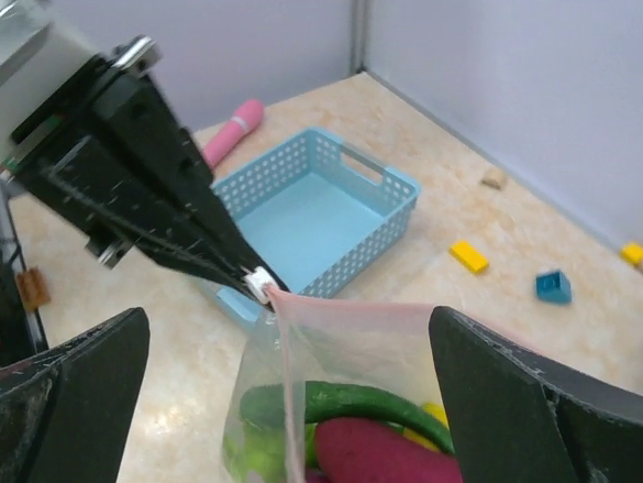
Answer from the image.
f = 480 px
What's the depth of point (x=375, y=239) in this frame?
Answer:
~596 mm.
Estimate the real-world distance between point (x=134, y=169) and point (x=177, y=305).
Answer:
~438 mm.
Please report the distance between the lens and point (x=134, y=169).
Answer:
~194 mm.
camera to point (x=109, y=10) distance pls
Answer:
~704 mm.
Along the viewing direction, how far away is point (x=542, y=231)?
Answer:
~690 mm.
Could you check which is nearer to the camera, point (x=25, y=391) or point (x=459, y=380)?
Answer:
Point (x=25, y=391).
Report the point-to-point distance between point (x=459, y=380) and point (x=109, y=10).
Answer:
~781 mm.
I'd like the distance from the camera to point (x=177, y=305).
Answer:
~604 mm.
